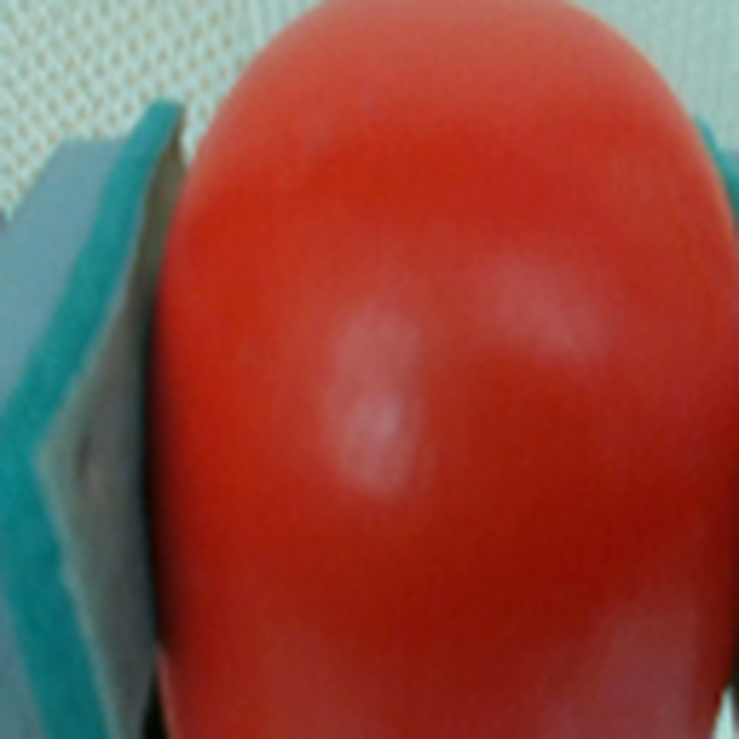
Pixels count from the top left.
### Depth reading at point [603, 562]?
58 mm

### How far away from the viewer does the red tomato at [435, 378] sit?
55 mm

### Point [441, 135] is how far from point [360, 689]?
36 mm

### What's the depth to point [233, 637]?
64 mm

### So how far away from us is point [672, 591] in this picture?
61 mm

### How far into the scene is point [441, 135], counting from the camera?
58 mm

